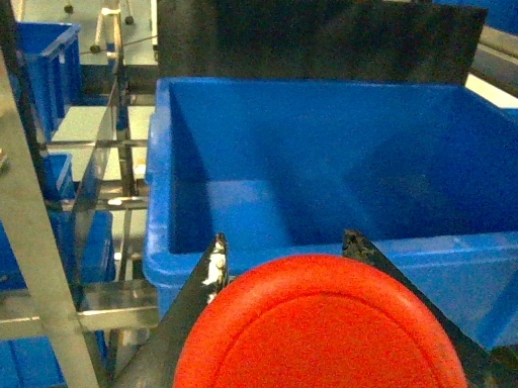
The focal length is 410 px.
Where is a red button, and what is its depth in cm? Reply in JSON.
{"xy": [317, 326], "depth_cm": 6.0}
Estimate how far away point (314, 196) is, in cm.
62.4
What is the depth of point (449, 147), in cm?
64.3
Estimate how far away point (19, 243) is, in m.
0.342
